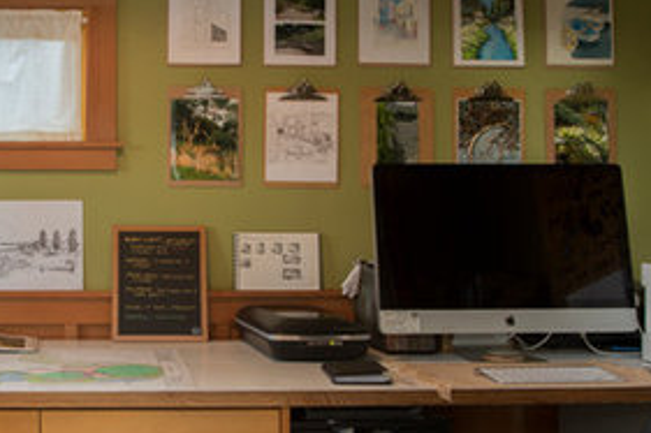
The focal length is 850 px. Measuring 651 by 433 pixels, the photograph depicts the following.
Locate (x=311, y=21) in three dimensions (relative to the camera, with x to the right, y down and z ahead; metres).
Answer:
(-0.05, -0.64, 2.79)

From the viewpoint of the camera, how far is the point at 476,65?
285 cm

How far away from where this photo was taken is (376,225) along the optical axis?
2357 mm

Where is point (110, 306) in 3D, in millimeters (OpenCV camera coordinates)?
(-694, 290, 2703)

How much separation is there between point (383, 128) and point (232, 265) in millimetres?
668

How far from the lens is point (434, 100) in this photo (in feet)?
9.30

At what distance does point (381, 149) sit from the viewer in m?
2.81

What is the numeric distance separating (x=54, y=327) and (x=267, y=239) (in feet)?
2.44

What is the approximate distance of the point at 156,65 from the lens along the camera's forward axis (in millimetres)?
2751

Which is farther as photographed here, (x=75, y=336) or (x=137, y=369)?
(x=75, y=336)

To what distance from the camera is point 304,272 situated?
278 centimetres

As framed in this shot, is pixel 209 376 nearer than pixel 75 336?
Yes

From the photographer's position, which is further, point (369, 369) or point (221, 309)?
point (221, 309)

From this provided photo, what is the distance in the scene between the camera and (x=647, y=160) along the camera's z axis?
116 inches

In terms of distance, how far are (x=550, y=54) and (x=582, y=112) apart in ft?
0.73

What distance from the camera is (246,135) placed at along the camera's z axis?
2.78 m

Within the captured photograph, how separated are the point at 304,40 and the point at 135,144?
2.14 ft

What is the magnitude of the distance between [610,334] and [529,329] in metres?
0.37

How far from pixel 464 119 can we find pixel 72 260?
53.7 inches

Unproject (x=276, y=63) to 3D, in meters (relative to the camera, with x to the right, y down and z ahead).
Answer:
(-0.16, -0.50, 2.79)

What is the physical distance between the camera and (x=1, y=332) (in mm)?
2662
